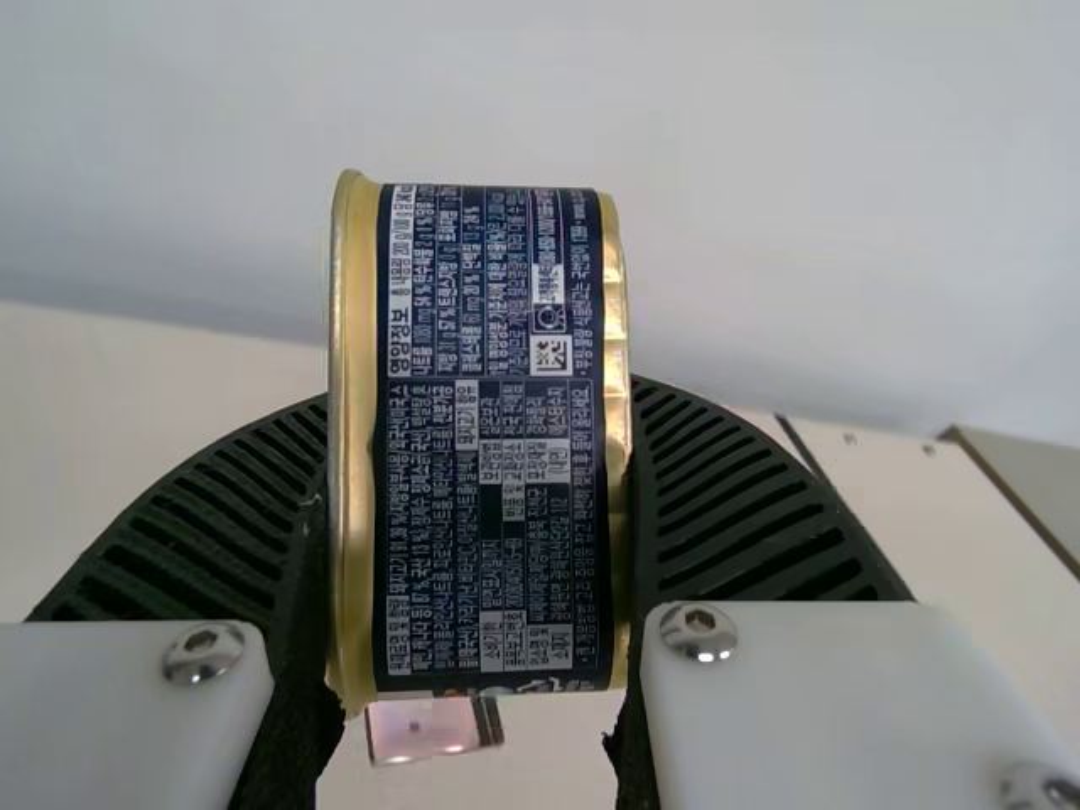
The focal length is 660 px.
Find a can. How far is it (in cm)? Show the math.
Location: (481, 367)
Endpoints: (477, 691), (481, 187)
Size in pixels = sqrt((481 - 477)^2 + (691 - 187)^2) = 504 px
Actual size: about 8.0 cm
Depth = focal length * actual size / size in pixels = 660 * 8.0 / 504 = 10.5 cm
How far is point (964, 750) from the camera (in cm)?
5.7
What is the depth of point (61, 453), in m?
0.283
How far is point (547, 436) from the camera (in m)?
0.103
